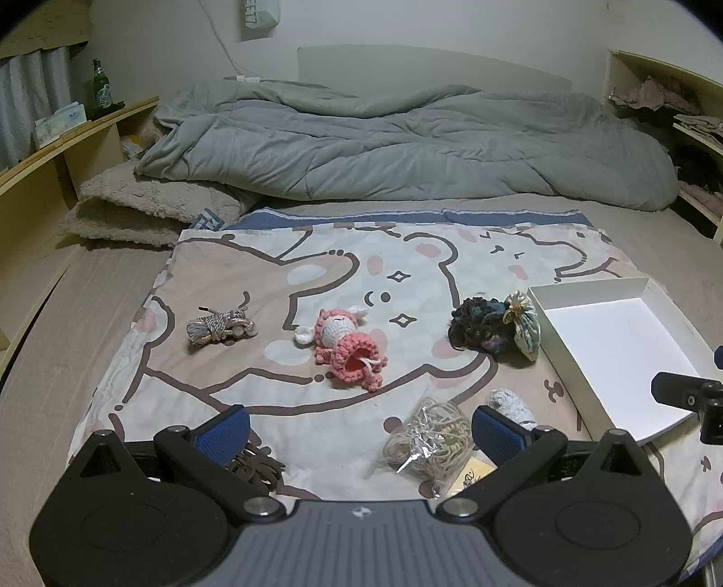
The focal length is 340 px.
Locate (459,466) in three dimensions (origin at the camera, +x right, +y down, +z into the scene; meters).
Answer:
(0.095, 0.133, 0.296)

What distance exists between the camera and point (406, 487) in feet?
0.989

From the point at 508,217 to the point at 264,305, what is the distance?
0.581 metres

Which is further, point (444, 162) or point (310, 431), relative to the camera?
point (444, 162)

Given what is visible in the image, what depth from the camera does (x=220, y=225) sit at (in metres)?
0.659

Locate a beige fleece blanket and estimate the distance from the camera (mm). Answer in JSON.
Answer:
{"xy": [149, 211], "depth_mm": 607}

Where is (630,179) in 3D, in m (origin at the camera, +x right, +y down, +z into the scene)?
(0.935, -0.518, 0.797)

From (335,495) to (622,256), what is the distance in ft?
2.482

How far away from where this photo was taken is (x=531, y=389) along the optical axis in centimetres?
38.2

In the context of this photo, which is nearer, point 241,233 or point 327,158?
point 241,233

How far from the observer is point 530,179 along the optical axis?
80.1 cm

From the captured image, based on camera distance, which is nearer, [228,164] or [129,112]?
[228,164]

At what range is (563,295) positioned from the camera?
1.538 feet

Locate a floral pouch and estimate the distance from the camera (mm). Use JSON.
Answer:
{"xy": [526, 327], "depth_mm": 373}

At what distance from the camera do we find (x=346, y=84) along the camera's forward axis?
1018 mm

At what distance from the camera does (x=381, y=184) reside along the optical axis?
76.8 centimetres

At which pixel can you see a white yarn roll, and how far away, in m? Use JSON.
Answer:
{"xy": [510, 404], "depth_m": 0.321}

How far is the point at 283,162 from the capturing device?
2.283ft

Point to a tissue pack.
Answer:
(61, 121)

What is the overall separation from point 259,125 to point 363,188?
33.6 centimetres

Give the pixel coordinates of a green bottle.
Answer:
[100,90]

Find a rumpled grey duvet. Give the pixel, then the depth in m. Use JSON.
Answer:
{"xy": [406, 144], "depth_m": 0.806}

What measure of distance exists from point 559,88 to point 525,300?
1.398 m
